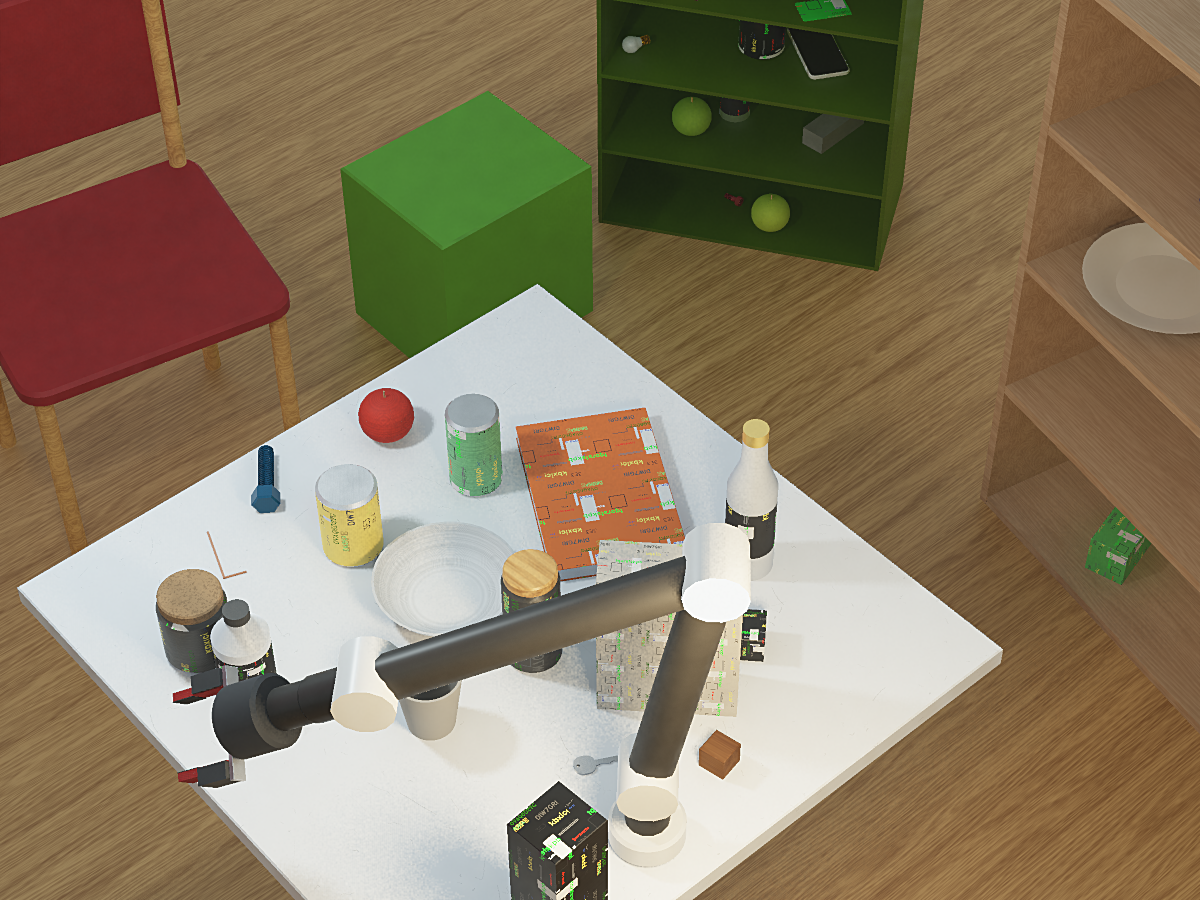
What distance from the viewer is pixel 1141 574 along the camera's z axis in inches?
150.12

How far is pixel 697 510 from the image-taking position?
9.540 ft

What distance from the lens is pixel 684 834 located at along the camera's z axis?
100.39 inches

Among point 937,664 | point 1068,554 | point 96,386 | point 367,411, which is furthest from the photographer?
point 1068,554

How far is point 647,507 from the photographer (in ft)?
9.456

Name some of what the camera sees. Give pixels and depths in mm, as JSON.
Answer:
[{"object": "book", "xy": [596, 486], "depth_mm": 2907}, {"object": "jar", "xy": [189, 618], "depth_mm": 2664}]

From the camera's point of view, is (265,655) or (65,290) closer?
(265,655)

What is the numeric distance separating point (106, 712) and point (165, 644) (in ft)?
3.241

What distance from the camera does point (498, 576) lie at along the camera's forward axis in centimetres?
281.7

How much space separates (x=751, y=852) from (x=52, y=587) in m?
0.898

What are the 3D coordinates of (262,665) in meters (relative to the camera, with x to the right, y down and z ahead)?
(-0.379, 0.242, 2.652)

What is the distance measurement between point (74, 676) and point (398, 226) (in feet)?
2.999

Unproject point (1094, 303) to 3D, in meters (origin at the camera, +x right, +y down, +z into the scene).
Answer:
(0.730, -0.216, 3.491)

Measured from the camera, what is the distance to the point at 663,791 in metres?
2.457

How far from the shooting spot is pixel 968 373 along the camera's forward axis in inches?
163.70

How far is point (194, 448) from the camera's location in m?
4.042

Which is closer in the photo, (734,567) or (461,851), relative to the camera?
(734,567)

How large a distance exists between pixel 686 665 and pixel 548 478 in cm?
63.8
